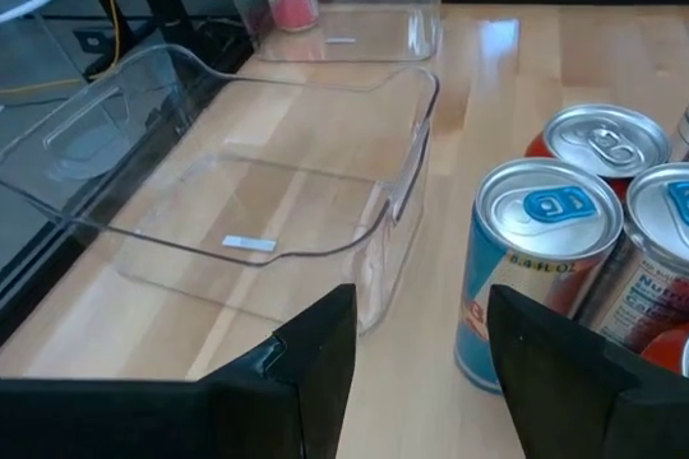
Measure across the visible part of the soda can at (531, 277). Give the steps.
Real size: about 5.1 cm
Opposite edges: (468, 240), (575, 304)
Apparent size = sqrt((575 - 468)^2 + (304 - 240)^2) = 125 px
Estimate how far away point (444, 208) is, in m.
0.332
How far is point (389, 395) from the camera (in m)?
0.242
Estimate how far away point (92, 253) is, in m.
0.333
